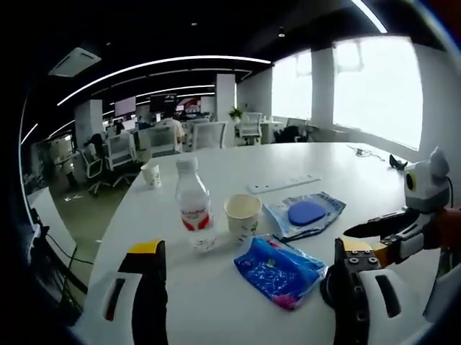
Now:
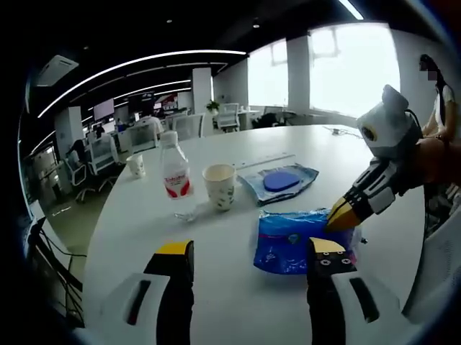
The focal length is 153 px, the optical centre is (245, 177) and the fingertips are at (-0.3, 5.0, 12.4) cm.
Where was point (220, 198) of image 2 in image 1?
[242, 234]
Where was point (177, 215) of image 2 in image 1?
[193, 245]
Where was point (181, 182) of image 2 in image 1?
[199, 217]
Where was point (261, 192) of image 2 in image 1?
[285, 226]
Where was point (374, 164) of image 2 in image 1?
[405, 210]
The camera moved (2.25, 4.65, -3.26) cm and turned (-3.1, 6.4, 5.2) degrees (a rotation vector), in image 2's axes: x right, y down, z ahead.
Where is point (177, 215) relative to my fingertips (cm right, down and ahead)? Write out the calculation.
Match in image 1: (193, 245)
Lens distortion: too large to triangulate
Depth by eye ~ 28.7 cm
Right of the camera ~ -14.1 cm
Down from the camera ~ 8.1 cm
From the fingertips = (right, down, depth) - fingertips = (-14.1, 8.1, 28.7) - (-0.3, 5.0, 12.4) = (-13.8, 3.1, 16.3) cm
Between the fingers? no
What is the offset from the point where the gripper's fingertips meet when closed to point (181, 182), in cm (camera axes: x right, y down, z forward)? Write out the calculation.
Match in image 1: (199, 217)
Lens distortion: small
With the camera's turn undone = (199, 217) rotated by (3.1, -6.4, -5.2) degrees = (184, 215)
Parallax in y = 215 - 182 = 33 px
Pixels from centre = 215 - 177 = 38 px
Depth = (focal length * move down - pixels from centre * move ahead) / parallax = (153 * 4.65 - 38 * (-3.26)) / 33 = (711.45 - (-123.88)) / 33 = 835.33 / 33 = 25.3 cm
Right of the camera ~ -11.4 cm
Down from the camera ~ 1.0 cm
From the fingertips = (right, down, depth) - fingertips = (-11.4, 1.0, 25.3) - (-0.3, 5.0, 12.4) = (-11.1, -4.0, 12.9) cm
Between the fingers? no
